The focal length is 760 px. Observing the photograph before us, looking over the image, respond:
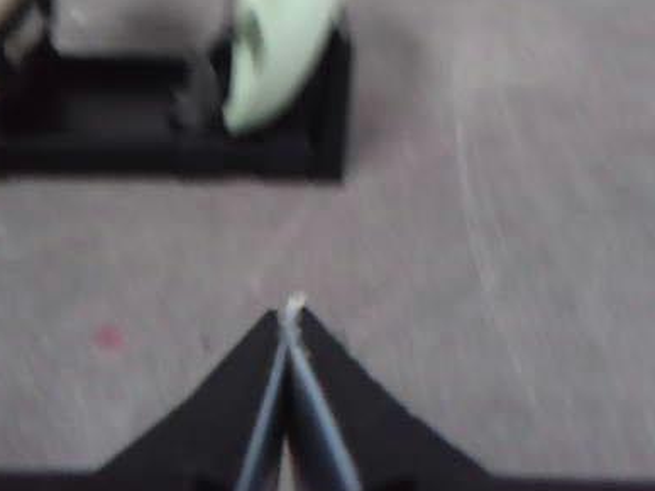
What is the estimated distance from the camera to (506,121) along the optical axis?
45.2cm

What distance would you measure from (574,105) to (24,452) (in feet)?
1.200

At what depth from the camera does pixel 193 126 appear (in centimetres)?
38.7

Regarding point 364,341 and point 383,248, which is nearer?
point 364,341

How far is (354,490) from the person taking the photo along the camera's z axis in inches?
3.16

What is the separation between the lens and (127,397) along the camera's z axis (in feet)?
0.894

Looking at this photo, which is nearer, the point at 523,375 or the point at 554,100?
the point at 523,375

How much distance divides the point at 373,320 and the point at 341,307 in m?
0.015

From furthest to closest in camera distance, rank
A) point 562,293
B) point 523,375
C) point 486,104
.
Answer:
point 486,104, point 562,293, point 523,375

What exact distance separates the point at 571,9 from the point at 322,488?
593 millimetres

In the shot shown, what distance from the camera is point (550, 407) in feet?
0.926

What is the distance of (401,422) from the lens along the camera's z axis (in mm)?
94

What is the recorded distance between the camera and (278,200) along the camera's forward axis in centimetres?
37.4

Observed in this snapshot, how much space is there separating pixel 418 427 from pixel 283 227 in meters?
0.268

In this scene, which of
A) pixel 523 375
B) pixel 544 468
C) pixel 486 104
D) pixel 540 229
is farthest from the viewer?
pixel 486 104

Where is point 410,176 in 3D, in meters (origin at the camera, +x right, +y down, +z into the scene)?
(0.043, -0.036, 0.398)

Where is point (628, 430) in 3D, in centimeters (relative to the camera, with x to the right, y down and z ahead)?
(10.3, 6.3, 27.6)

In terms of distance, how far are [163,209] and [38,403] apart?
12.1cm

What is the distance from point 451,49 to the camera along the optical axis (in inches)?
20.97

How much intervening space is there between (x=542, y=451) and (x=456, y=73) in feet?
0.975

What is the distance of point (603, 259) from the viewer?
0.350 m

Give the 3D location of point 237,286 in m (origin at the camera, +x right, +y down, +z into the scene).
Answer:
(-0.038, 0.017, 0.321)

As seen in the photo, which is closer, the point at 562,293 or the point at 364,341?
the point at 364,341
